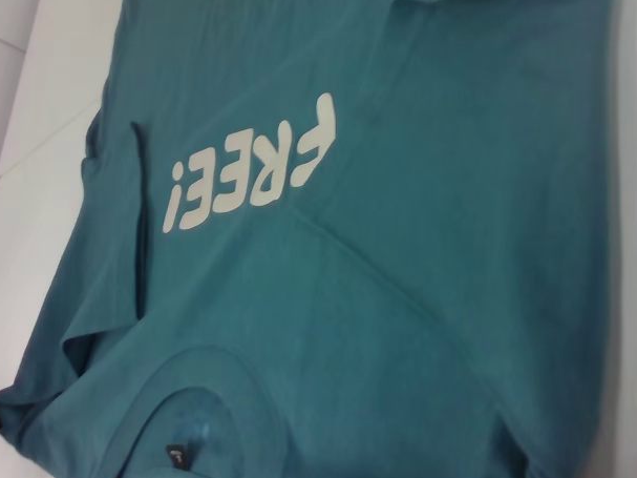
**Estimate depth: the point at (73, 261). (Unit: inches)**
Estimated at 21.4 in.

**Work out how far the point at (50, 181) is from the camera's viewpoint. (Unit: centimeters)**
It's about 68.8 cm away.

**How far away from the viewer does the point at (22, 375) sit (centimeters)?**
The point at (22, 375) sits about 52.0 cm away.

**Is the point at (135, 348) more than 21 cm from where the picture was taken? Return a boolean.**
true

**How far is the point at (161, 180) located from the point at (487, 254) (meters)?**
I'd say 0.302 m.

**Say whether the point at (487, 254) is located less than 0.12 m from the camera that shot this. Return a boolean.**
false

